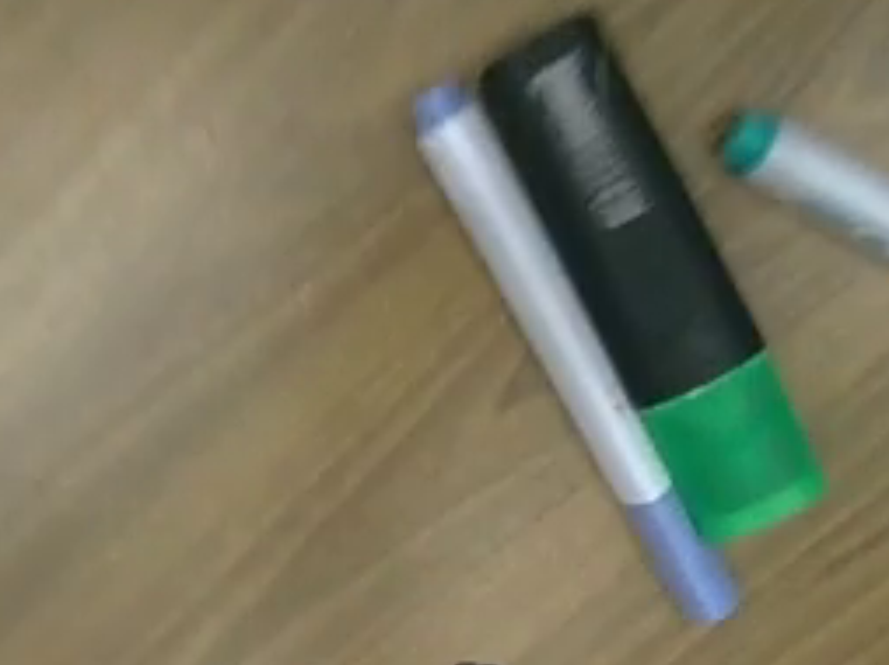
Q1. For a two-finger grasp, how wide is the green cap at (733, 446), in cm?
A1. roughly 2.6 cm

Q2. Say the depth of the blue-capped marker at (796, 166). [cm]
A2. roughly 25.9 cm

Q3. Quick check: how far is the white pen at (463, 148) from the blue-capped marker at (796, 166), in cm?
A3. roughly 6.3 cm

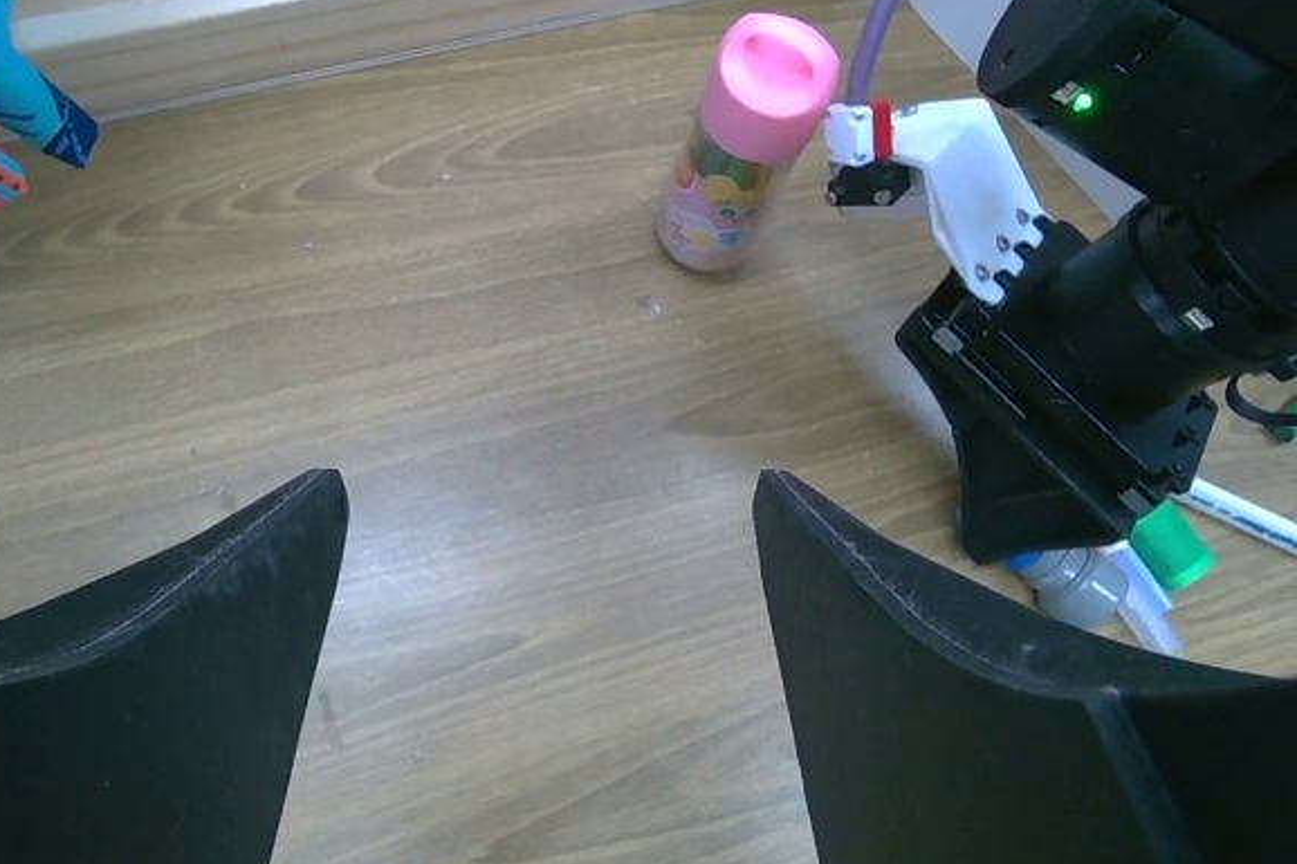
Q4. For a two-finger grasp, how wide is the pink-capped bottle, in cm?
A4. roughly 3.8 cm

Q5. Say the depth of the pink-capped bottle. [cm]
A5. roughly 28.8 cm

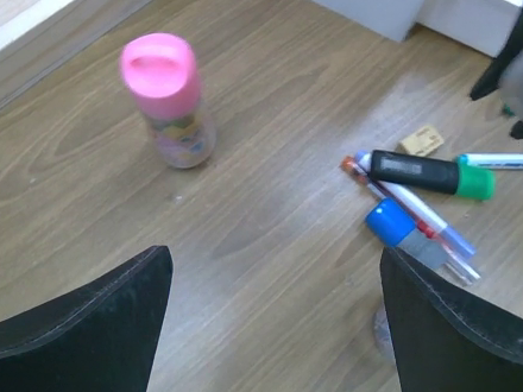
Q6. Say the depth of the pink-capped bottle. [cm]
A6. roughly 25.6 cm

